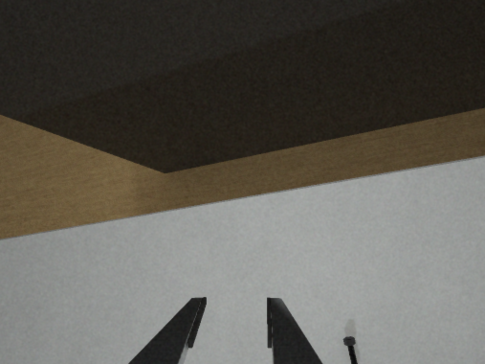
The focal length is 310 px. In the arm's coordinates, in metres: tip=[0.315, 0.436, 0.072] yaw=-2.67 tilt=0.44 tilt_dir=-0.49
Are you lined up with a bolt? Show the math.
Bolt: pixel (351, 351)
Spot straight below the gripper: (291, 270)
Offset right in the picture ≈ 0.057 m
Offset up in the picture ≈ -0.071 m
Picture right, in the arm's axes = (cos(yaw), sin(yaw)) = (cos(-2.67), sin(-2.67)) = (-0.891, -0.454)
Picture up, in the arm's axes = (-sin(yaw), cos(yaw)) = (0.454, -0.891)
Move = offset right · picture right + offset up · picture up = 0.057 · (-0.891, -0.454) + (-0.071) · (0.454, -0.891) = (-0.083, 0.037) m
Goal = tip + move = (0.315, 0.436) + (-0.083, 0.037) = (0.232, 0.473) m
Length of the move = √((-0.083)² + 0.037²) = 0.091 m
Lined up (within 0.02 m)? 0.091 ≥ 0.02, so no
